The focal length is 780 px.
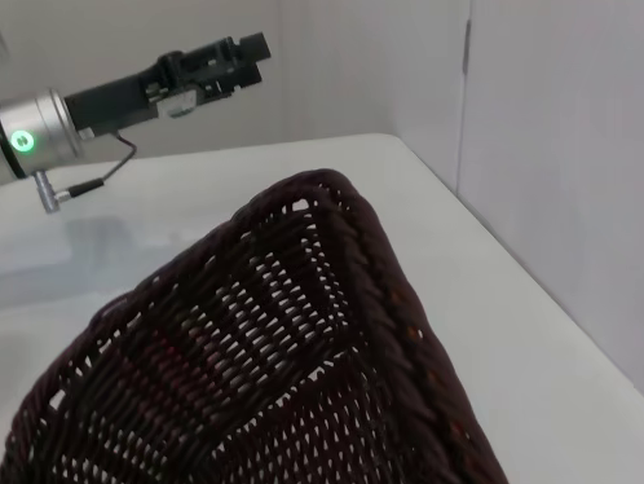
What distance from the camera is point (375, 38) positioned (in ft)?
3.065

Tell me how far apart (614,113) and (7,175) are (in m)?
0.416

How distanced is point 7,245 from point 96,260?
0.097m

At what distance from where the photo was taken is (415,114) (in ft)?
2.754

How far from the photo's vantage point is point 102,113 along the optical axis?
0.589 meters

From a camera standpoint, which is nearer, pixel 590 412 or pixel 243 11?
pixel 590 412

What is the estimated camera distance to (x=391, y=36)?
0.878 m

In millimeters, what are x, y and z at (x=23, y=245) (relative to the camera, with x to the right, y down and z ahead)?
(-282, 3, 741)

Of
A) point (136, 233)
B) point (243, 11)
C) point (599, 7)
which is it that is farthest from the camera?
point (243, 11)

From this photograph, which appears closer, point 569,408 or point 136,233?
point 569,408

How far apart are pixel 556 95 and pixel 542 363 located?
189 mm

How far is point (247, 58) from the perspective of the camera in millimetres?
596

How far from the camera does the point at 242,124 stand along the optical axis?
1.448 metres

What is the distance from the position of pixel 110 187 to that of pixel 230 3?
0.588 m

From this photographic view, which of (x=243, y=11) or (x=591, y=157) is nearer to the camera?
(x=591, y=157)

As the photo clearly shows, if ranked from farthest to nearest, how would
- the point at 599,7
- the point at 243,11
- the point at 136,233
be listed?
the point at 243,11 > the point at 136,233 > the point at 599,7

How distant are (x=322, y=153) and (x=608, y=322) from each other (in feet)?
1.506

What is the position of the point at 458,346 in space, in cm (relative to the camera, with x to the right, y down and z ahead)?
(10.0, 7.7, 57.7)

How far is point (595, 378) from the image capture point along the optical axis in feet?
1.749

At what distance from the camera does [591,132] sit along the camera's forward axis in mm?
520

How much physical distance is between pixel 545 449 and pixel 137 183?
1.790 ft

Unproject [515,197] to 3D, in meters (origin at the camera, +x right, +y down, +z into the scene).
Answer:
(0.156, -0.036, 0.636)

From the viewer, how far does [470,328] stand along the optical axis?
1.955 ft
